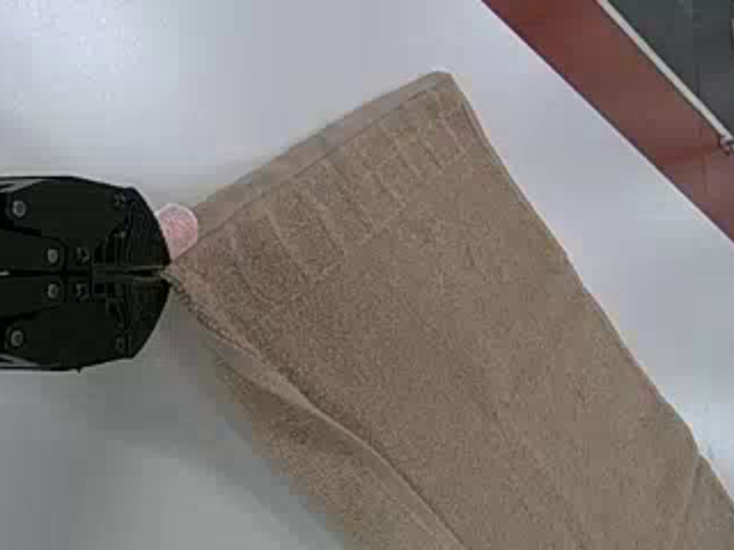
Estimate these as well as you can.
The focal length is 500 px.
How far is pixel (97, 92) away from the small pink tag at (177, 230) in cm? Use a full sentence.
A straight line from pixel (97, 92) to the small pink tag at (177, 230) would be 8.4 cm long.
Let me know the depth of the towel at (400, 285). I need it in cm. Use a full sentence.
Seen from the camera, the towel at (400, 285) lies at a depth of 32.2 cm.
Please tell me whether the small pink tag at (177, 230) or pixel (414, 118) is farther from the camera. Use a full sentence.
Depth comparison of the small pink tag at (177, 230) and pixel (414, 118): the farther is pixel (414, 118).
